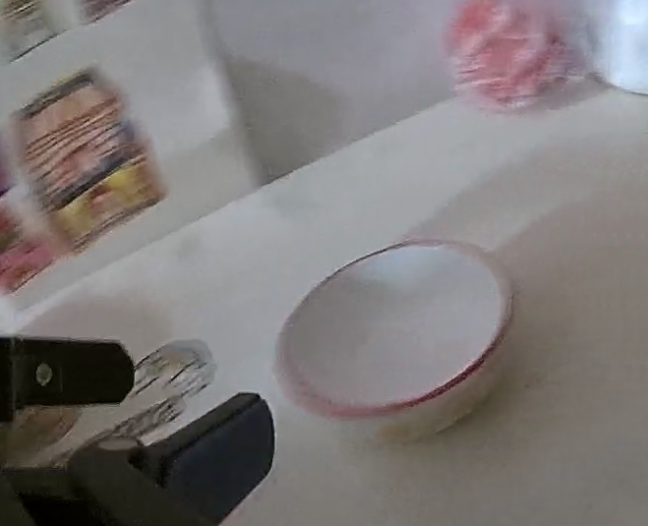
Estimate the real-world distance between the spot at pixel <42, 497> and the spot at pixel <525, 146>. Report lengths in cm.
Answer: ~36.4 centimeters
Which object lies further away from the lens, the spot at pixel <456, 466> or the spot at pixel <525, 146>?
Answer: the spot at pixel <525, 146>
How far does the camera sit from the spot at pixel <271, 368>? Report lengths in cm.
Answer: ~33.2 centimeters
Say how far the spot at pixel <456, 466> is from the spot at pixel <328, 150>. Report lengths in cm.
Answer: ~29.3 centimeters
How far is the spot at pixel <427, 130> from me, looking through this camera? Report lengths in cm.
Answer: ~46.5 centimeters
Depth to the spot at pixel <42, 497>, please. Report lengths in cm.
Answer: ~8.5 centimeters
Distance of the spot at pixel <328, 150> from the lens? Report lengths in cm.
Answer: ~49.5 centimeters
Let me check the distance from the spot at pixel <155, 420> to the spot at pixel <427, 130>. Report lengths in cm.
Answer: ~25.4 centimeters
